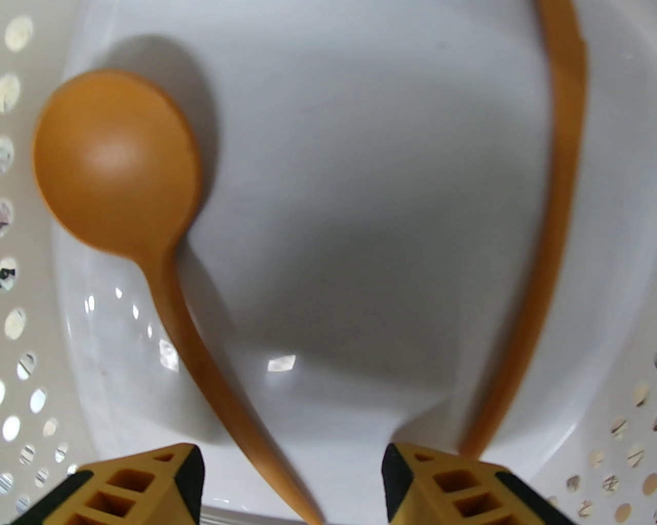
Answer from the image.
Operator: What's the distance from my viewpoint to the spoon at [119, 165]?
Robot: 2.4 in
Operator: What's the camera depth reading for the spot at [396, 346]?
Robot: 3.2 in
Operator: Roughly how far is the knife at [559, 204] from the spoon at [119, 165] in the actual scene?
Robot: 3.9 in
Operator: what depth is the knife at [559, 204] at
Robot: 2.4 in
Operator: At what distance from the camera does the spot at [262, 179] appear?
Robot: 2.8 in
